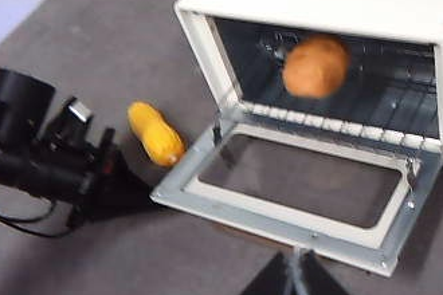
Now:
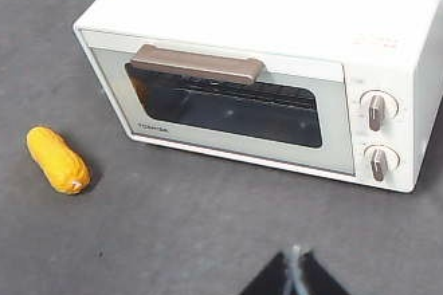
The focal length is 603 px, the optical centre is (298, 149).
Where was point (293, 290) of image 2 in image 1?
on the gripper
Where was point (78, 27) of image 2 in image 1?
[178, 8]
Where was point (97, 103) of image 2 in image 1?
[192, 82]
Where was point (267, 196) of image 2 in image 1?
[355, 176]
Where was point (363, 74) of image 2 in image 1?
out of view
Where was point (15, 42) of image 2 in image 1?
[118, 22]
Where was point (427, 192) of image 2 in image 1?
out of view
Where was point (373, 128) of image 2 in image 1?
out of view
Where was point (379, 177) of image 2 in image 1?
out of view
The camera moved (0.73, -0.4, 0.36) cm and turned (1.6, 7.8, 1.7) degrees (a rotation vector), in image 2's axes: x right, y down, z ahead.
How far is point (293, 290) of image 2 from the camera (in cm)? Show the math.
Same point in image 1: it moves with the camera, so can't triangulate
Depth: about 11.0 cm
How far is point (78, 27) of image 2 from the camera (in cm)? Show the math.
Same point in image 1: (178, 8)
Lens distortion: small
With the camera's turn undone = (178, 8) rotated by (-1.6, -7.8, -1.7) degrees = (87, 26)
Disparity in x = 87 - 78 = 9 px, too small to triangulate
Depth: about 62.2 cm
